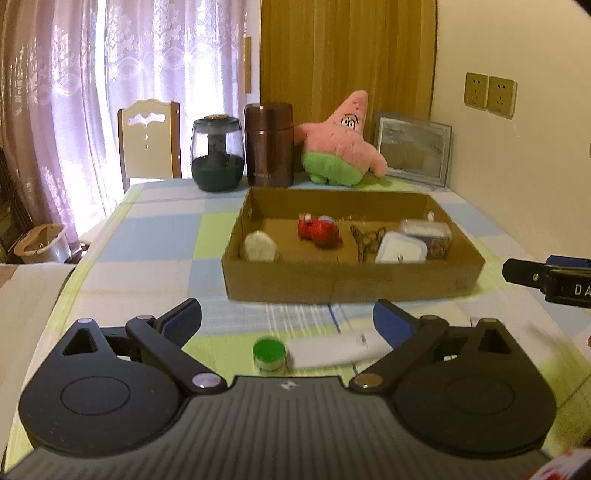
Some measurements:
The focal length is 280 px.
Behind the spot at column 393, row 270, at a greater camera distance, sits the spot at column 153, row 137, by 0.811 m.
